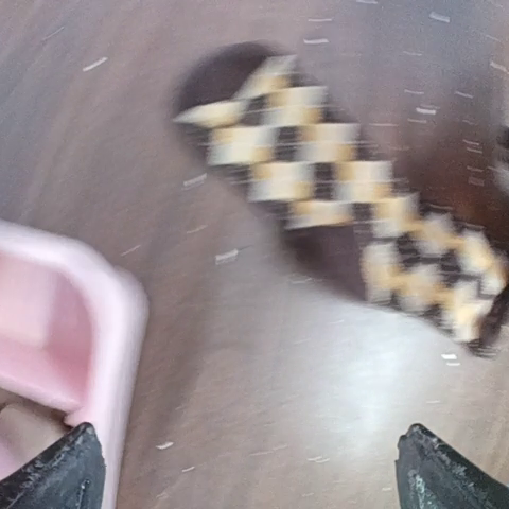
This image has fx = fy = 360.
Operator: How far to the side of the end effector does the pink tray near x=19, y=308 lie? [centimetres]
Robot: left: 14.3
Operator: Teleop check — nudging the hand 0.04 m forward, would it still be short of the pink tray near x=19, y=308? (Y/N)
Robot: Y.
